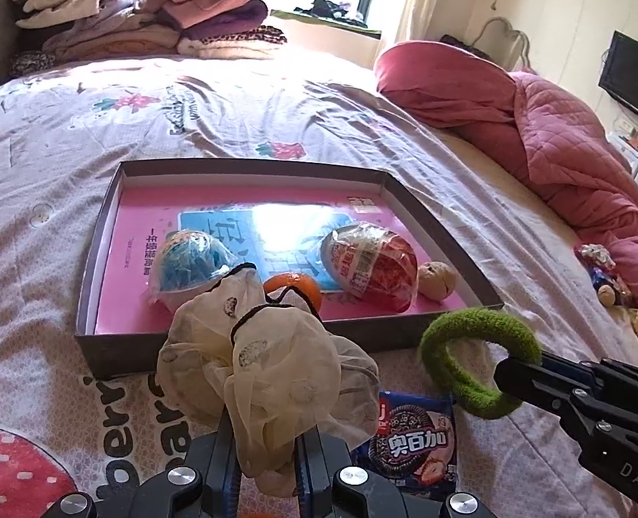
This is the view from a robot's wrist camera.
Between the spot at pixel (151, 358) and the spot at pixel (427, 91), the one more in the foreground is the spot at pixel (151, 358).
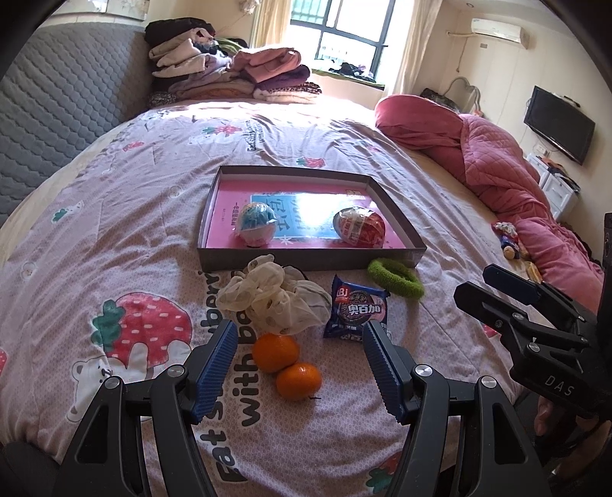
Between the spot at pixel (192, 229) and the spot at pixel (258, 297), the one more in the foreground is the spot at pixel (258, 297).
